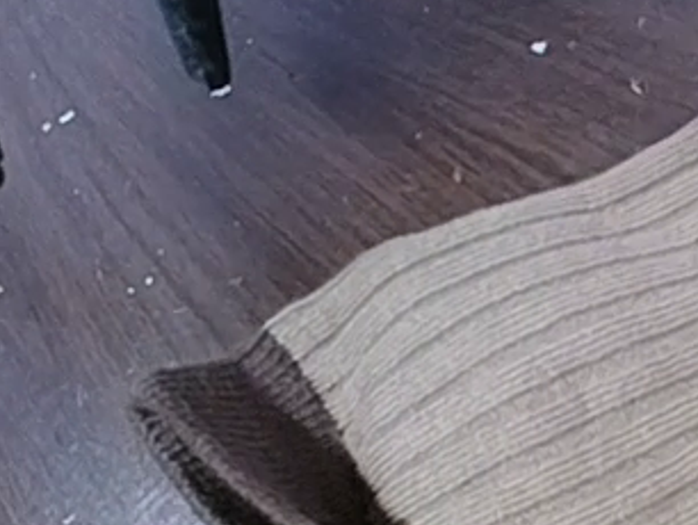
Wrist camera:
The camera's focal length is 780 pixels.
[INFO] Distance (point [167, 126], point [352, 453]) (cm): 10
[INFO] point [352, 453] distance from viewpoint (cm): 11
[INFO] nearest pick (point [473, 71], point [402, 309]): point [402, 309]
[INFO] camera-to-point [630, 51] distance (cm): 13
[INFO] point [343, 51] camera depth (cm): 16
